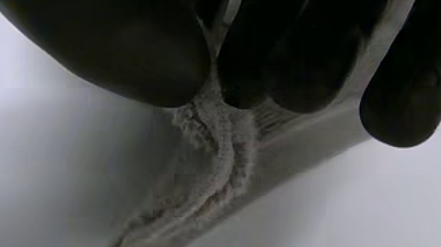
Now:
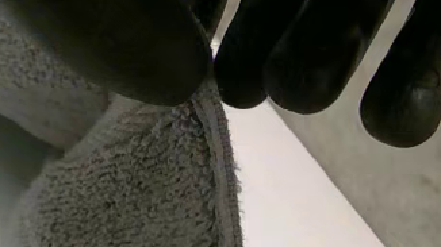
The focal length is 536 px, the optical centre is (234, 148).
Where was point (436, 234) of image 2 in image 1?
out of view
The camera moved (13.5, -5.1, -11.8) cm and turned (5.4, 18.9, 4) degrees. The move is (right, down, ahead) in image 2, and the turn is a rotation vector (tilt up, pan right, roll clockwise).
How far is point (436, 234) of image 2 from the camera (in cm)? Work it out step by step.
In image 1: out of view, so can't triangulate
Estimated depth ~ 72.6 cm
